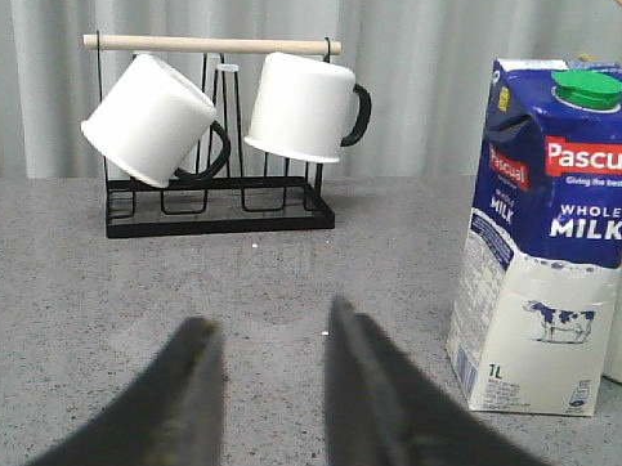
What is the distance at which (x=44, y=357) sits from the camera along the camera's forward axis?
41.6 cm

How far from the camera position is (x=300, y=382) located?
0.412 m

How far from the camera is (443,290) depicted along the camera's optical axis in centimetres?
54.6

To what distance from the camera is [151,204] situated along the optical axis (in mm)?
672

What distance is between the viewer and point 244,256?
1.890ft

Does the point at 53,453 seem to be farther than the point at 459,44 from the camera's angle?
No

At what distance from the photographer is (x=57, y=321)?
0.456 m

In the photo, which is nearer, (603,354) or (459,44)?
(603,354)

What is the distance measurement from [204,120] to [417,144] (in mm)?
366

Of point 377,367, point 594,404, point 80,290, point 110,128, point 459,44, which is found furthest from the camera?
point 459,44

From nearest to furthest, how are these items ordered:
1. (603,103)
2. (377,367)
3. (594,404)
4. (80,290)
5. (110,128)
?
(377,367)
(603,103)
(594,404)
(80,290)
(110,128)

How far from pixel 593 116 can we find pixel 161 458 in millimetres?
315

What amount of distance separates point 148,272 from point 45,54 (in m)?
0.316

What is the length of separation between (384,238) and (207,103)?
8.66 inches

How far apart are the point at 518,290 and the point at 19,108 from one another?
1.955 ft

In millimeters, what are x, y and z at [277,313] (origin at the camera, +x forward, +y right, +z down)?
(489, -26, 62)

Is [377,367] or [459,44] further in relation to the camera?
[459,44]

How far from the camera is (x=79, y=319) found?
18.10 inches

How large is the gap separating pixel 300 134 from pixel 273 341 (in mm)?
201

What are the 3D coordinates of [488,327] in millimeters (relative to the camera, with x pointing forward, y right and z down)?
(382, 104, 55)

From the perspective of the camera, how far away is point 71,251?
561 millimetres

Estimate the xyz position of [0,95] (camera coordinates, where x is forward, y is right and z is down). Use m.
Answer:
(0.700, -0.353, -0.156)

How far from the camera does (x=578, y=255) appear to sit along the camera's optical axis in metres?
0.343
